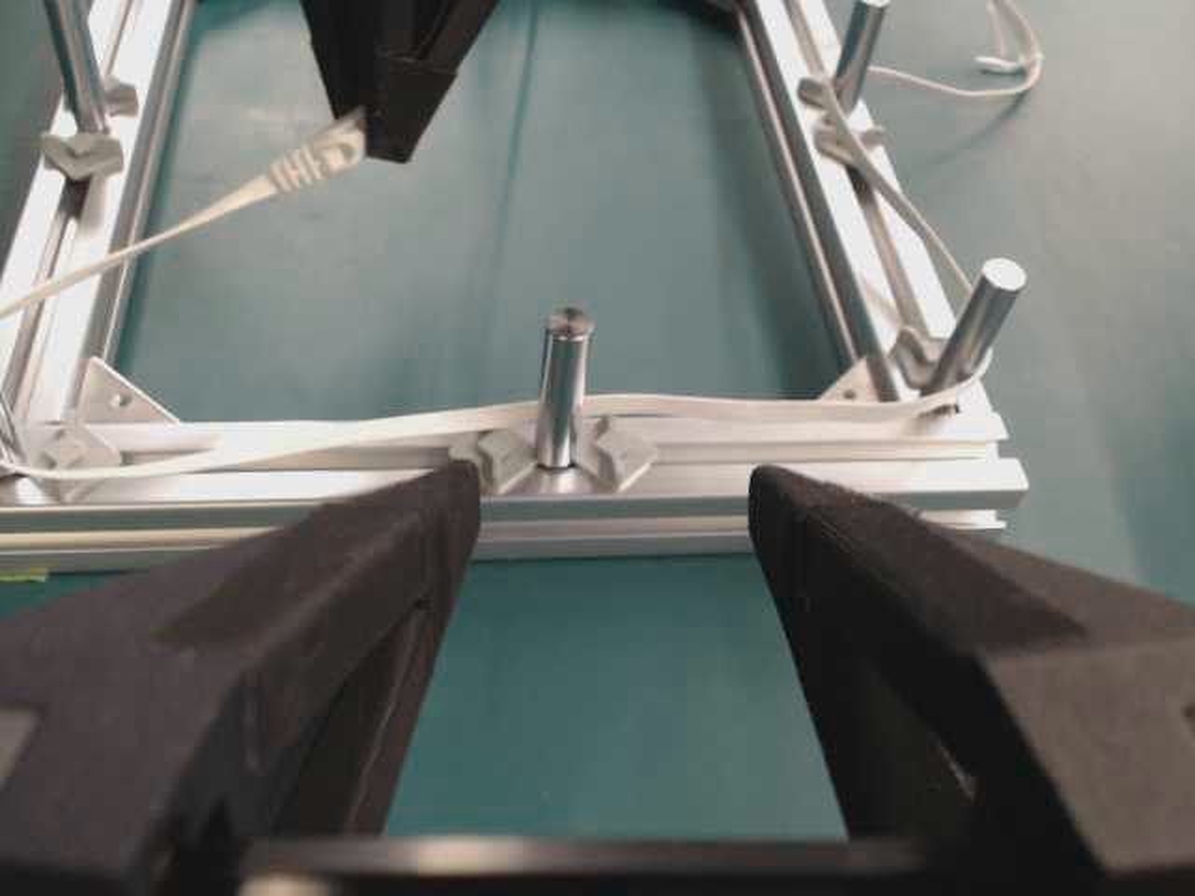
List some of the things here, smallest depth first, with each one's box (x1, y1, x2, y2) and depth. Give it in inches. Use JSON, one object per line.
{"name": "metal cylindrical peg", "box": [536, 308, 594, 470], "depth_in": 11.5}
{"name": "metal cylindrical peg", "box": [926, 259, 1027, 394], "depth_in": 12.4}
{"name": "metal cylindrical peg", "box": [45, 0, 108, 134], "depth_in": 15.4}
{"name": "aluminum frame", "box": [0, 0, 1027, 571], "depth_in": 15.6}
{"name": "metal cylindrical peg", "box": [835, 0, 889, 114], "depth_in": 16.5}

